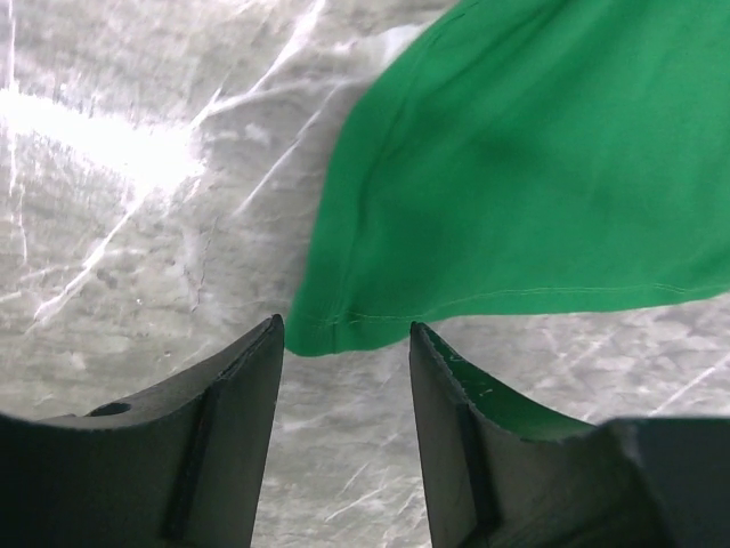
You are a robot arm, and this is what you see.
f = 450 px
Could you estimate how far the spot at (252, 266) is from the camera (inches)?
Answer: 6.9 in from the camera.
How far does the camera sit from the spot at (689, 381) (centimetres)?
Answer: That's 25.9 cm.
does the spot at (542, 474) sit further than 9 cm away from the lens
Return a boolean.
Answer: False
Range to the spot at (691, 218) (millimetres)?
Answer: Maybe 196 mm.
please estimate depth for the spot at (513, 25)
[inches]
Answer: About 5.9 in.
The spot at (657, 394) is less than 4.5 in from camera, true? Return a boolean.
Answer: False
